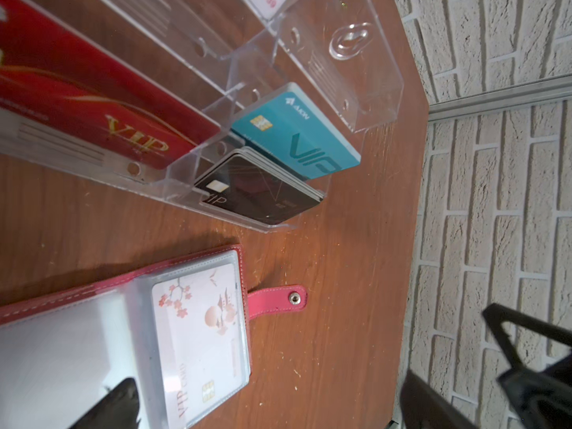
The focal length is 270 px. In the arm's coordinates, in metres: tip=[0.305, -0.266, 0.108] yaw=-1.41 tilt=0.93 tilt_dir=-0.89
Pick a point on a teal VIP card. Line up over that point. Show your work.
Teal VIP card: at (297, 133)
Spot straight below the gripper: (159, 332)
Offset right in the picture ≈ 0.057 m
Offset up in the picture ≈ 0.102 m
Picture right, in the arm's axes = (cos(yaw), sin(yaw)) = (cos(-1.41), sin(-1.41)) = (0.160, -0.987)
Picture up, in the arm's axes = (-sin(yaw), cos(yaw)) = (0.987, 0.160)
Move = offset right × picture right + offset up × picture up = 0.057 × (0.160, -0.987) + 0.102 × (0.987, 0.160) = (0.110, -0.040) m
New position = tip + move = (0.305, -0.266) + (0.110, -0.040) = (0.415, -0.306) m
Distance to move = √(0.110² + (-0.040)²) = 0.117 m
Lined up to begin with (within 0.02 m)? 0.117 ≥ 0.02, so no
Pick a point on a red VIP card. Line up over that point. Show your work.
Red VIP card: at (42, 80)
Spot straight below the gripper: (159, 332)
Offset right in the picture ≈ -0.047 m
Offset up in the picture ≈ 0.102 m
Picture right, in the arm's axes = (cos(yaw), sin(yaw)) = (cos(-1.41), sin(-1.41)) = (0.160, -0.987)
Picture up, in the arm's axes = (-sin(yaw), cos(yaw)) = (0.987, 0.160)
Move = offset right × picture right + offset up × picture up = -0.047 × (0.160, -0.987) + 0.102 × (0.987, 0.160) = (0.093, 0.063) m
New position = tip + move = (0.305, -0.266) + (0.093, 0.063) = (0.398, -0.203) m
Distance to move = √(0.093² + 0.063²) = 0.112 m
Lined up to begin with (within 0.02 m)? 0.112 ≥ 0.02, so no
